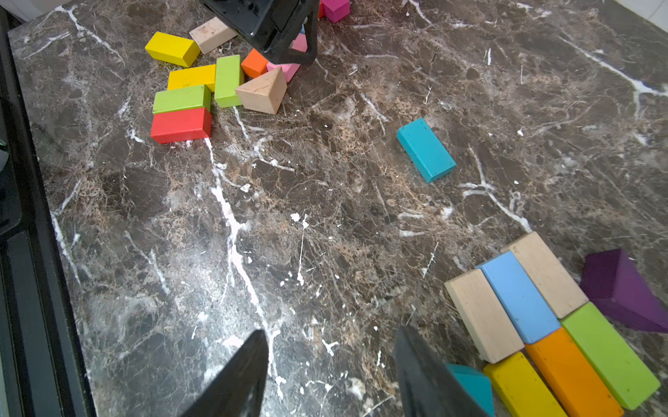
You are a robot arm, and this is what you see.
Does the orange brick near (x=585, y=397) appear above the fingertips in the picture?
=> No.
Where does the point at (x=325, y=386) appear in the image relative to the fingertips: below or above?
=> Below.
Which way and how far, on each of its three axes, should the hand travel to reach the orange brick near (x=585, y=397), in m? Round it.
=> 0.18 metres right; 0.10 metres down; 0.03 metres forward.
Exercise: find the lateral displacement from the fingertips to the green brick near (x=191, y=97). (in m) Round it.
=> 0.17 metres left.
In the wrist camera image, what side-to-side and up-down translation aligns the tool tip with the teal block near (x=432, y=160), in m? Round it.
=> 0.10 metres right; 0.02 metres up.
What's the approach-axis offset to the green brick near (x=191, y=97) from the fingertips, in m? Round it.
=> About 0.23 metres.
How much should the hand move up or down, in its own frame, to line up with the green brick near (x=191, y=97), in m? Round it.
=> 0.07 metres up.
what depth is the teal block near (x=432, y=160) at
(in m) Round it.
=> About 0.23 metres.
